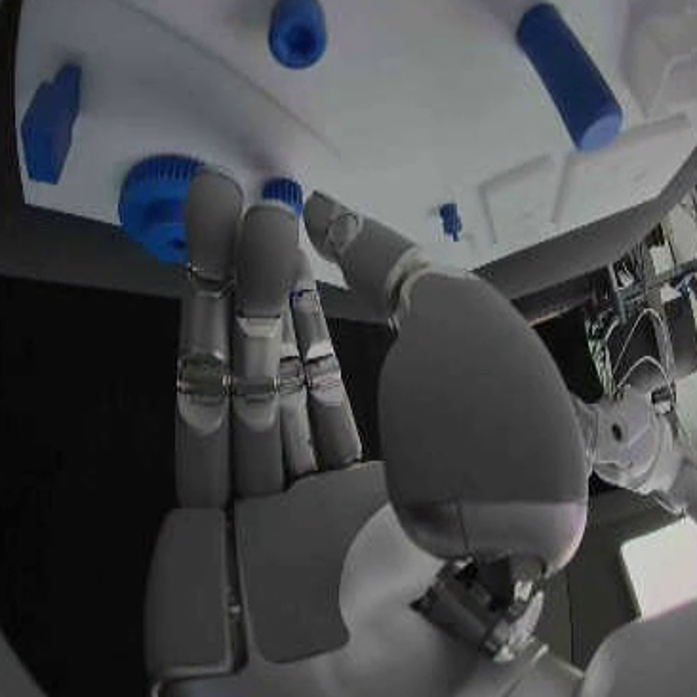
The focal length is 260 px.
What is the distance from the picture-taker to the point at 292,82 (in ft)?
0.215

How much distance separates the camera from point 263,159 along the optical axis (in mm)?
98

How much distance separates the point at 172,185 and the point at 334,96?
2.81 inches

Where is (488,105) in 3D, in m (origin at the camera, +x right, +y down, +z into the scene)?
(0.059, -0.082, 0.078)

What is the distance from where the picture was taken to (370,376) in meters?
0.939

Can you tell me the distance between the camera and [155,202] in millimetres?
87

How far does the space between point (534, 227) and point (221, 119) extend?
25.5 centimetres

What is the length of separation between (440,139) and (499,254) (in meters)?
0.200

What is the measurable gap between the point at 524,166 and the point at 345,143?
111mm

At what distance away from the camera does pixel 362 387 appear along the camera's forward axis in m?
0.895

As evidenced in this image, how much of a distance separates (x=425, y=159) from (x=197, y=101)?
0.344 ft

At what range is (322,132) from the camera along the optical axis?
9.0 centimetres

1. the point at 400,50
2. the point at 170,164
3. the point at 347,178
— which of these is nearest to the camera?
the point at 400,50

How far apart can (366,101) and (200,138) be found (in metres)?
0.067

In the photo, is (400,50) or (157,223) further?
(157,223)

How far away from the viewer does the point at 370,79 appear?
68 millimetres

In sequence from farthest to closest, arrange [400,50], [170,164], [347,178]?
[347,178]
[170,164]
[400,50]

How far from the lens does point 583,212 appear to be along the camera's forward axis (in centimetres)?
17.1

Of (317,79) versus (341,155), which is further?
(341,155)

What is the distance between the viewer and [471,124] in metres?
0.089

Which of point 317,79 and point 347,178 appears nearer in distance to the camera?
point 317,79

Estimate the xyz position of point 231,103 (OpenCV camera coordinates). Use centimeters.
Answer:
(-4.3, -6.8, 6.9)

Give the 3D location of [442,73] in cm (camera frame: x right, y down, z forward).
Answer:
(3.3, -7.8, 6.6)
